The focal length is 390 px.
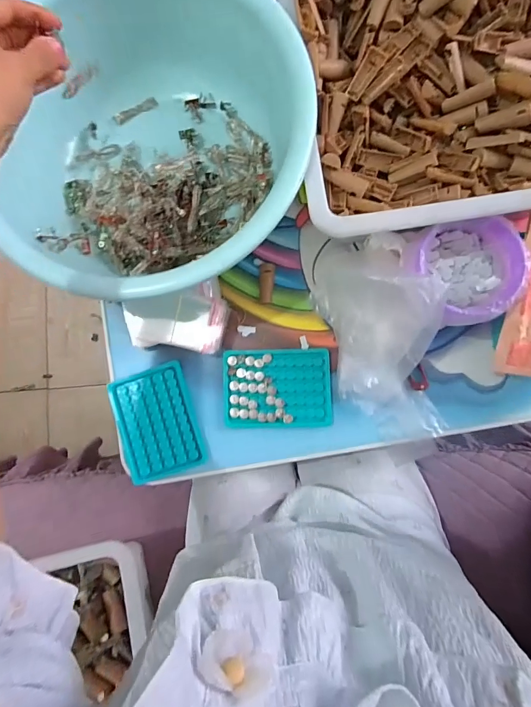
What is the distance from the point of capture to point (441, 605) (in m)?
0.322

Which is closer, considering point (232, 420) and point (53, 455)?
point (232, 420)

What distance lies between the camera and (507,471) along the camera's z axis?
1.767 ft

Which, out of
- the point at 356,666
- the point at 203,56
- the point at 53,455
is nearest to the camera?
the point at 356,666

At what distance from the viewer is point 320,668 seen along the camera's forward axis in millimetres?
248

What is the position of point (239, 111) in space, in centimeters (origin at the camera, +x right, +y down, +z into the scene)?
(-3.4, -31.5, 50.1)

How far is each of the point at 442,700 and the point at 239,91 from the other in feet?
1.967

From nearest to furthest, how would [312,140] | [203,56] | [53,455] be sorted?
1. [312,140]
2. [203,56]
3. [53,455]

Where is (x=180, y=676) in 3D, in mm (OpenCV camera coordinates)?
(-40, 151, 184)

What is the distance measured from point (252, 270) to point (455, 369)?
279mm

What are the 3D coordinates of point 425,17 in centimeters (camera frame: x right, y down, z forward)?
(16.5, -34.6, 39.6)

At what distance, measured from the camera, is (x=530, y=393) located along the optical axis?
46.0 cm

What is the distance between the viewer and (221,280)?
1.633ft

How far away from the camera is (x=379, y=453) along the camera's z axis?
1.662 feet

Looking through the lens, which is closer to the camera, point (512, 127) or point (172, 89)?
point (512, 127)

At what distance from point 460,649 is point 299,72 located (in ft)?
1.642

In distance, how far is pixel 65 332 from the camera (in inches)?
41.89

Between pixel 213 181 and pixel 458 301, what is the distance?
33.0 centimetres

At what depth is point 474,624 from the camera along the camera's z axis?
0.305 metres

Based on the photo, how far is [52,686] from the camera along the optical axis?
0.608 feet

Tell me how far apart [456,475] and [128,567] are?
45.3cm

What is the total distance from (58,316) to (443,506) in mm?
1005

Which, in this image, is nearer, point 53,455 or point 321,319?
point 321,319
